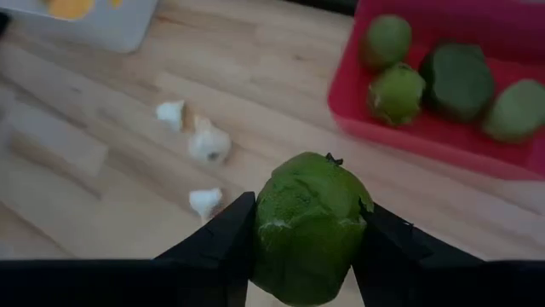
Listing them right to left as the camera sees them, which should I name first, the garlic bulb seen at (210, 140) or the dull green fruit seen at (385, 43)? The dull green fruit
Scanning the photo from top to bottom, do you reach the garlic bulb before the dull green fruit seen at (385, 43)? No
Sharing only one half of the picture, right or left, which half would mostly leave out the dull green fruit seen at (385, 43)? Left
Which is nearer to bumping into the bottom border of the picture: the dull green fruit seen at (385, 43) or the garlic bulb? The garlic bulb
